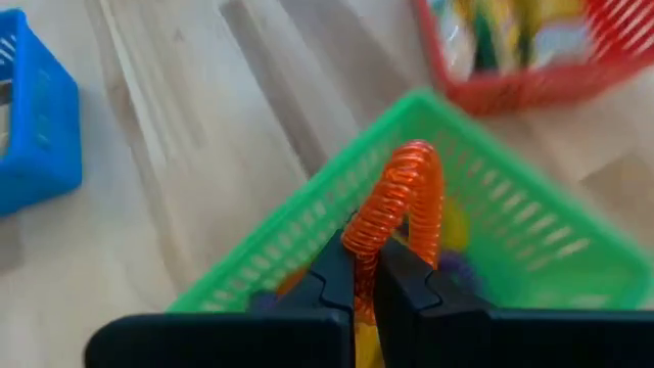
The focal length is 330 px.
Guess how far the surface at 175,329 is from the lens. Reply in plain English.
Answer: The surface at 175,329 sits 3.5 cm from the camera.
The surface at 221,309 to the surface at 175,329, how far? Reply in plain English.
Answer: The distance separating the surface at 221,309 and the surface at 175,329 is roughly 12.7 cm.
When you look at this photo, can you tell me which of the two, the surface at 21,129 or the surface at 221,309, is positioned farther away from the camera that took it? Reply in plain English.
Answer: Given the surface at 21,129 and the surface at 221,309, the farther one from the lens is the surface at 21,129.
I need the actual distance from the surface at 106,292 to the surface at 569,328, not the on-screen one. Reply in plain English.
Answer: The distance separating the surface at 106,292 and the surface at 569,328 is roughly 23.0 cm.
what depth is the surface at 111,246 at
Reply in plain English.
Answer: The distance from the camera to the surface at 111,246 is 20.4 cm.
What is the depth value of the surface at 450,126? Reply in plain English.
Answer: Judging by eye, the surface at 450,126 is 14.5 cm from the camera.
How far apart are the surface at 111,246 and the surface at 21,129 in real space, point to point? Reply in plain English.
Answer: As the crow flies, the surface at 111,246 to the surface at 21,129 is 7.9 cm.
